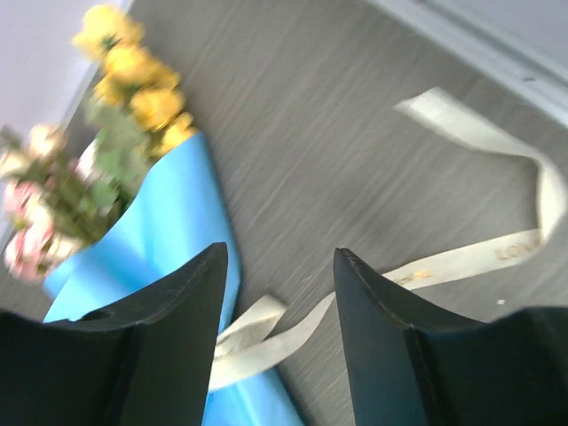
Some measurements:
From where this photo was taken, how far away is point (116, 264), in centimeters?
34.2
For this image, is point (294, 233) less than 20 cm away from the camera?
No
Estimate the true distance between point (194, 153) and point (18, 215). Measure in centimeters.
28.4
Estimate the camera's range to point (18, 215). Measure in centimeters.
45.3
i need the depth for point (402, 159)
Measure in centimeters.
31.3
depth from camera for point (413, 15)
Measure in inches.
12.3
